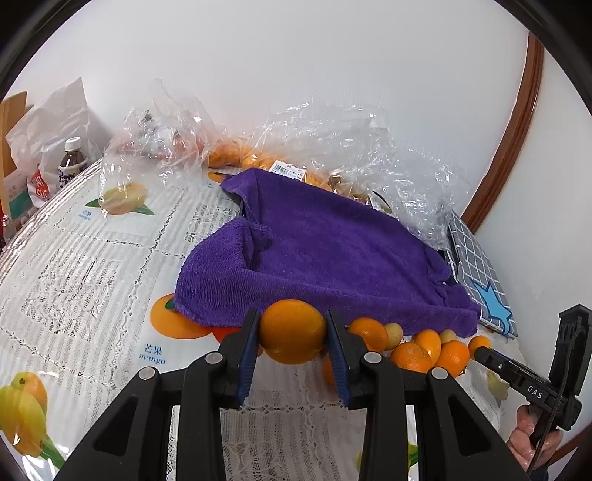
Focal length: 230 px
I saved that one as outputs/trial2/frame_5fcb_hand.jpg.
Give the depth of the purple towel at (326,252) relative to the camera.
I'd estimate 26.6 cm.
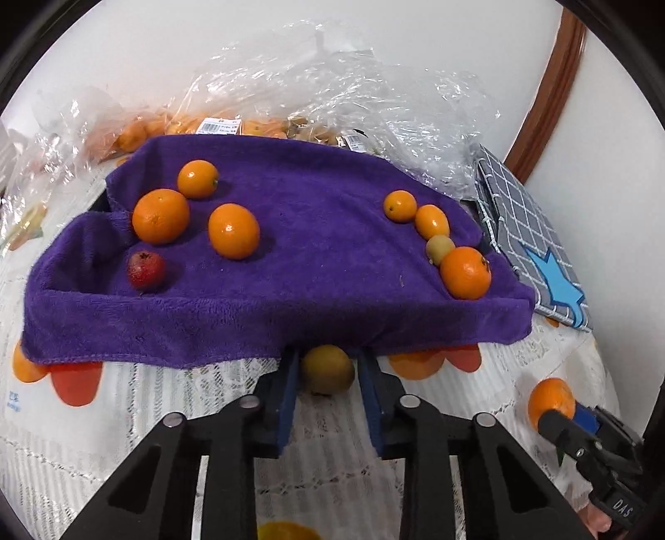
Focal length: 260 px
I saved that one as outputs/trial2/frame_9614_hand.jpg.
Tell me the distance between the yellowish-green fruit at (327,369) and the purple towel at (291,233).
approx 11.0 cm
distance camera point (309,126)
Maybe 28.2 cm.
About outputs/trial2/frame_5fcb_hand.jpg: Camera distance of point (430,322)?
21.1 cm.
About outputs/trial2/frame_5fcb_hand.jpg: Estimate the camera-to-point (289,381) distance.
13.7 cm, roughly.
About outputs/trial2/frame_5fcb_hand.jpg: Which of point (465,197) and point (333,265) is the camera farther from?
Farther: point (465,197)
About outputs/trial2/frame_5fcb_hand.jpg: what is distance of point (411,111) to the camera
Close to 40.7 cm.
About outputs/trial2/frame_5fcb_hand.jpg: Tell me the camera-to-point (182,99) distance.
That's 24.9 cm.
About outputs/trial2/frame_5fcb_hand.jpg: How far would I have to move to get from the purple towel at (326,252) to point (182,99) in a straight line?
They're about 30.5 cm apart.
